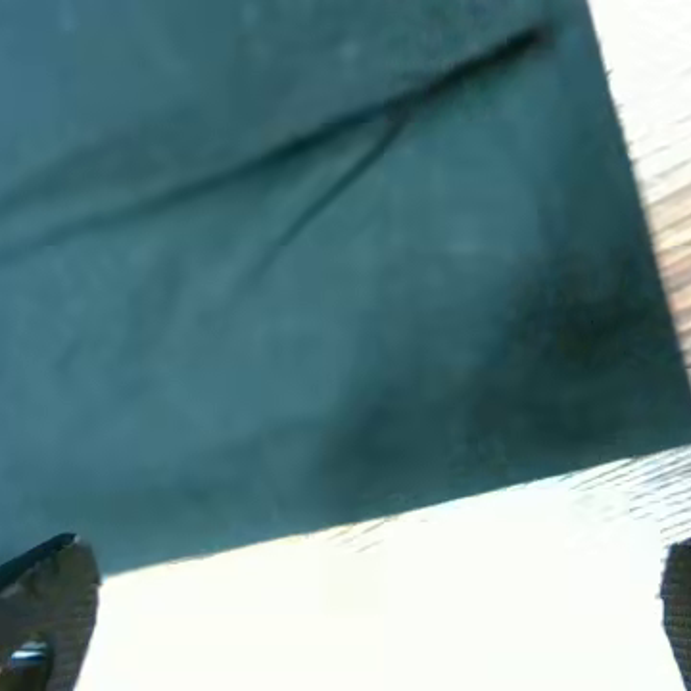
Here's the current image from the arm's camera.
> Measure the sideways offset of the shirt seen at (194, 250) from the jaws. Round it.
6cm left to line up with the shirt seen at (194, 250).
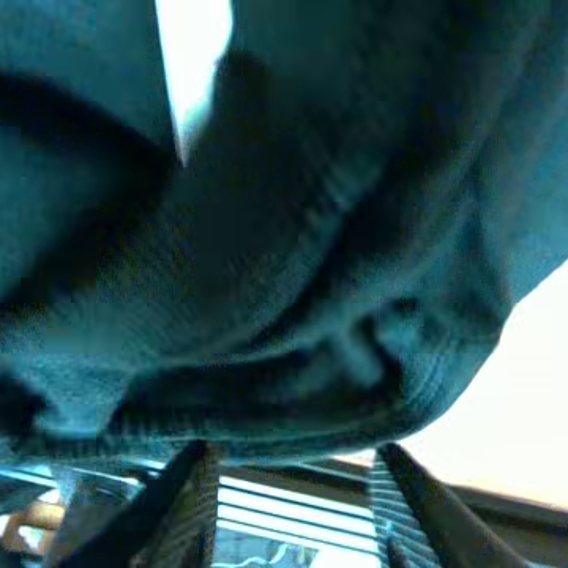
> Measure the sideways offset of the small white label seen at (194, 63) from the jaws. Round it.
2cm left to line up with the small white label seen at (194, 63).
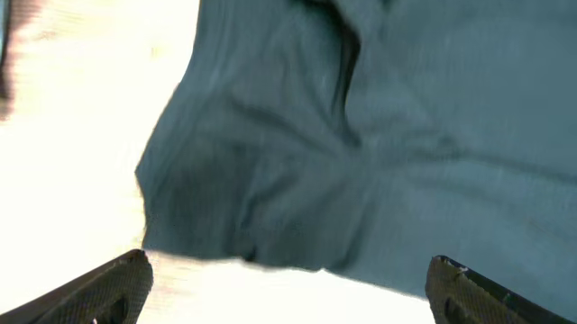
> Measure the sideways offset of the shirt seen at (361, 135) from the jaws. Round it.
6cm right to line up with the shirt seen at (361, 135).
